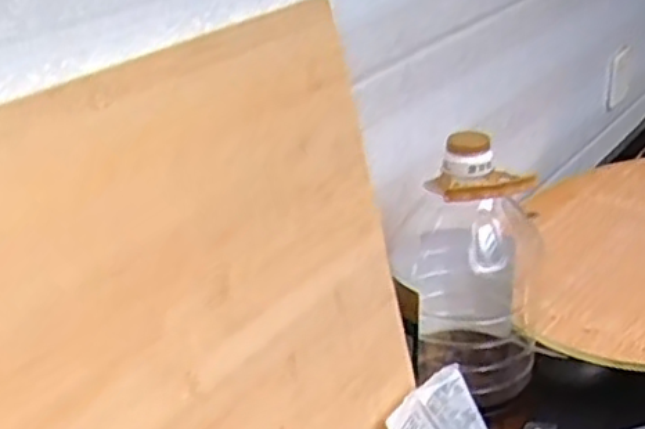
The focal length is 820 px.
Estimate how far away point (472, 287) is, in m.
0.787
